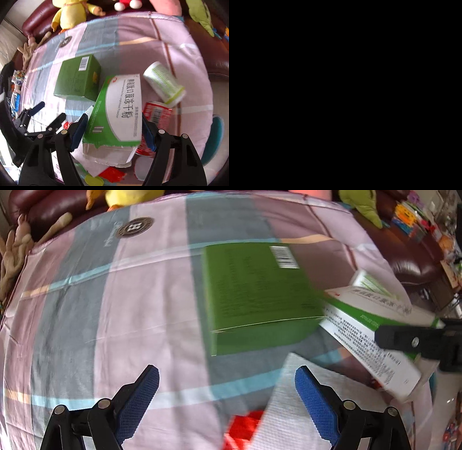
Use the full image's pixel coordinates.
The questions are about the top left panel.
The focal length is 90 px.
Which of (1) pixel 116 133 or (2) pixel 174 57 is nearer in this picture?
(1) pixel 116 133

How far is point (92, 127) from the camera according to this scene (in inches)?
4.04

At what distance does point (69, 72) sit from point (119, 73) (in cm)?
12.0

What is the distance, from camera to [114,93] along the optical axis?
0.455 feet

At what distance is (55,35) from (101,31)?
51.1 centimetres

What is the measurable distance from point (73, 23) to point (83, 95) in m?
0.54

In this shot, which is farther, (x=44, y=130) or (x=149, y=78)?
(x=44, y=130)

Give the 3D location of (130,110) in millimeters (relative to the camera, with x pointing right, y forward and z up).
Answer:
(22, 107, -23)

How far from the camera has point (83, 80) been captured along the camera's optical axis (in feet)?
0.53

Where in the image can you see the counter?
[186,60]

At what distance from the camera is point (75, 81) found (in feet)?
0.54

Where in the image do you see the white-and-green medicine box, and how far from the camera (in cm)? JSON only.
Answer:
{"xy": [123, 109], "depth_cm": 11.2}

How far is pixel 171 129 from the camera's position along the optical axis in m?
0.15

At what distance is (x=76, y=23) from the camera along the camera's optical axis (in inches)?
15.69

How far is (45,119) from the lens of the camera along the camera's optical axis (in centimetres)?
24.0

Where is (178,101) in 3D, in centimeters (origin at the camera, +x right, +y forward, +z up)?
(11.5, 12.2, -1.5)

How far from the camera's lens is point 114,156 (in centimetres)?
8.6

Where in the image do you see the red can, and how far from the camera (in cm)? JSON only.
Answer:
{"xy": [157, 113], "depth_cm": 12.6}

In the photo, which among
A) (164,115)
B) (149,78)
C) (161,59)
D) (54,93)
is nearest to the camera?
(164,115)

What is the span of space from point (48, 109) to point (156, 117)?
12.86 inches
